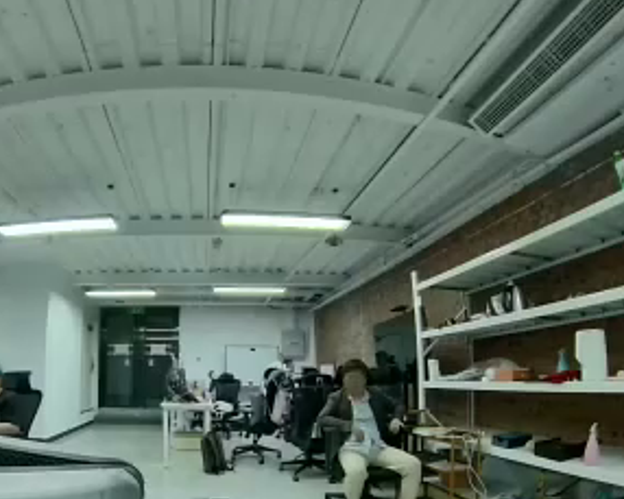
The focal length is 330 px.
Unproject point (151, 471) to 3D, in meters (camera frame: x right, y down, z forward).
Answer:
(-1.589, 2.278, 2.612)

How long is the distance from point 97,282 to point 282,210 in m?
3.433

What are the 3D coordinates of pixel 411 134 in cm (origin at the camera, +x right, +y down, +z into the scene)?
(75.1, -87.0, 260.9)

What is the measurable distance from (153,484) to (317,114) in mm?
3416

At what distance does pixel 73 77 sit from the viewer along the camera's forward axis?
1.582 metres

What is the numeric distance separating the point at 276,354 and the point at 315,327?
83.9 centimetres

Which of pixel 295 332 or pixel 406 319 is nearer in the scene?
pixel 406 319

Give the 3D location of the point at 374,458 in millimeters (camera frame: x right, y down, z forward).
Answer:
(517, 1430, 2085)

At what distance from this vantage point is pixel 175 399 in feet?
10.666

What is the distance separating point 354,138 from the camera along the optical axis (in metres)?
2.666

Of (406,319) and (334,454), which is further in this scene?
(406,319)

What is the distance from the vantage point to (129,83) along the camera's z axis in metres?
1.655

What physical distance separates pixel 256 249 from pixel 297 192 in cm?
152.1

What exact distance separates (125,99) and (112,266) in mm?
3712

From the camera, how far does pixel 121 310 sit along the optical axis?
4.912m

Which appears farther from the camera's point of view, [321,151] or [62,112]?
[321,151]

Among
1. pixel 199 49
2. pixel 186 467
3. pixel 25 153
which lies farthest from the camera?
pixel 186 467

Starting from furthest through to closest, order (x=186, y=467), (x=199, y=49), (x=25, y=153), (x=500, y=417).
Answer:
(x=186, y=467) → (x=500, y=417) → (x=25, y=153) → (x=199, y=49)

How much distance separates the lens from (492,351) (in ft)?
9.047

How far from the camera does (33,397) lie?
1.529m

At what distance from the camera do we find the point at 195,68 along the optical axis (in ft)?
5.902

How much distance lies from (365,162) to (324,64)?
3.628 feet

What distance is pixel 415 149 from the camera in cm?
283.6
